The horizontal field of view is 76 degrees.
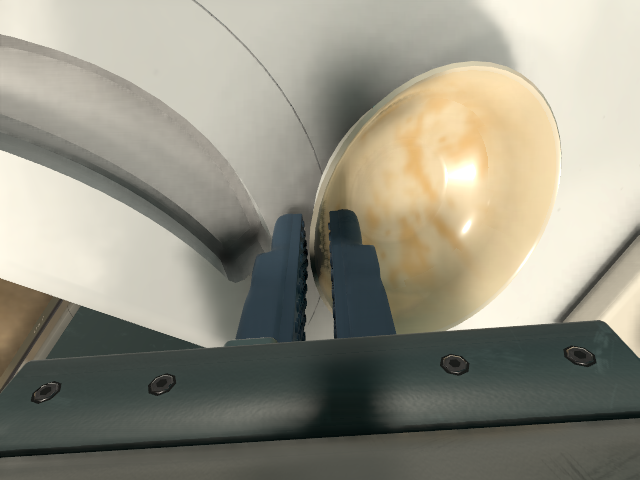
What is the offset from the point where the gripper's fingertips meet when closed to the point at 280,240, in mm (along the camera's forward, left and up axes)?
(-24, 13, -3)

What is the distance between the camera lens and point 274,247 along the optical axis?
5.41 inches

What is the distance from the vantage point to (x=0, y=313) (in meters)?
0.96

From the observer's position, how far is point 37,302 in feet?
3.23

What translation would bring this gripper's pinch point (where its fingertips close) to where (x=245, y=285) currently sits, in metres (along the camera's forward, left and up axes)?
(0.021, 0.033, -0.023)

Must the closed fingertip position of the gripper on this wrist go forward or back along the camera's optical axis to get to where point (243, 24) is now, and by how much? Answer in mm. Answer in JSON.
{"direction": "back", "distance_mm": 24}

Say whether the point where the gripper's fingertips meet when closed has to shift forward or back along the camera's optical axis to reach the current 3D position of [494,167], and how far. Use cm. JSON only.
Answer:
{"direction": "forward", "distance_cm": 2.4}

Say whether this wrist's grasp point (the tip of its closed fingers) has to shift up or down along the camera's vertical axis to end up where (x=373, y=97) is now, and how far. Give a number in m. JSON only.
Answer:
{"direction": "up", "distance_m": 0.057}

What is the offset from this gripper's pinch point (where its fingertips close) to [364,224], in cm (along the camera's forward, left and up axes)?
(2.6, -2.2, 0.5)

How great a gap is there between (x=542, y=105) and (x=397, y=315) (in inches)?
4.07

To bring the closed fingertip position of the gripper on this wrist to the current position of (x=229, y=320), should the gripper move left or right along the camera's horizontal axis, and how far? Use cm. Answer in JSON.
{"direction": "left", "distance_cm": 4.1}

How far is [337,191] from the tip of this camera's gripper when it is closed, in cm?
2.0

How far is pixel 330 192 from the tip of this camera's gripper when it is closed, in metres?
0.02

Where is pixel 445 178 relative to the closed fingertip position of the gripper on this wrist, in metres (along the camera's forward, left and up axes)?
(0.032, -0.061, 0.027)

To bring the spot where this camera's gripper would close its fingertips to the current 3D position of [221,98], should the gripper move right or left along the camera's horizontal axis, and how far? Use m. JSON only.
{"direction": "left", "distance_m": 0.035}

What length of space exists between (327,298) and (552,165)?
0.362 feet

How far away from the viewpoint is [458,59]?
0.582ft

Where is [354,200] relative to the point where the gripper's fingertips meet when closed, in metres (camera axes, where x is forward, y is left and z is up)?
(0.018, -0.016, 0.015)

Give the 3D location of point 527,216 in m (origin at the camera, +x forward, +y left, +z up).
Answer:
(0.187, -0.095, 0.011)

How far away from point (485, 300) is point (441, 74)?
0.357ft
